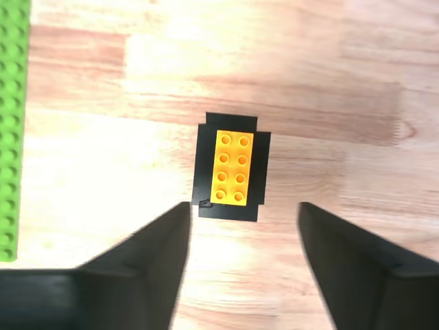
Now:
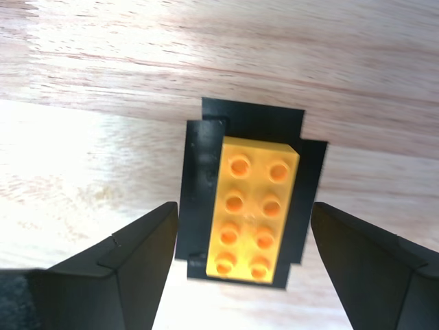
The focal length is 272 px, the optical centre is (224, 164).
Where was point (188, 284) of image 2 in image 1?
[199, 221]
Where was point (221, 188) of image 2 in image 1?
[217, 152]
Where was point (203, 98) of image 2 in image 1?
[206, 112]
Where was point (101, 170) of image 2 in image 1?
[153, 152]
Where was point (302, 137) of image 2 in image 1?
[257, 130]
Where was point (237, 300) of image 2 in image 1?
[228, 230]
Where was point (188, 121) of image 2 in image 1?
[199, 124]
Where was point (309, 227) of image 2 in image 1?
[266, 181]
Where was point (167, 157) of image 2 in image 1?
[188, 143]
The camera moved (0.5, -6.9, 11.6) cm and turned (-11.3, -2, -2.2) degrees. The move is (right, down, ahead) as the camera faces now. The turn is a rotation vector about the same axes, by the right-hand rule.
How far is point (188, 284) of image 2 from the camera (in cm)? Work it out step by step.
Match in image 1: (199, 221)
Lens distortion: small
Without the rotation = (199, 221) rotated by (11.3, 2, 2.2) degrees = (208, 166)
Parallax in y = 166 - 284 = -118 px
Pixels from centre = 166 - 164 = 2 px
Depth = (focal length * move down - pixels from centre * move ahead) / parallax = (272 * (-6.9) - 2 * 11.6) / (-118) = (-1876.8 - 23.2) / (-118) = -1900 / (-118) = 16.1 cm
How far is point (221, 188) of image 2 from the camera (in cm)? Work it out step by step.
Match in image 1: (217, 152)
Lens distortion: small
Without the rotation = (217, 152) rotated by (11.3, 2, 2.2) degrees = (228, 97)
Parallax in y = 97 - 188 = -91 px
Pixels from centre = 97 - 164 = -67 px
Depth = (focal length * move down - pixels from centre * move ahead) / parallax = (272 * (-6.9) - (-67) * 11.6) / (-91) = (-1876.8 - (-777.2)) / (-91) = -1099.6 / (-91) = 12.1 cm
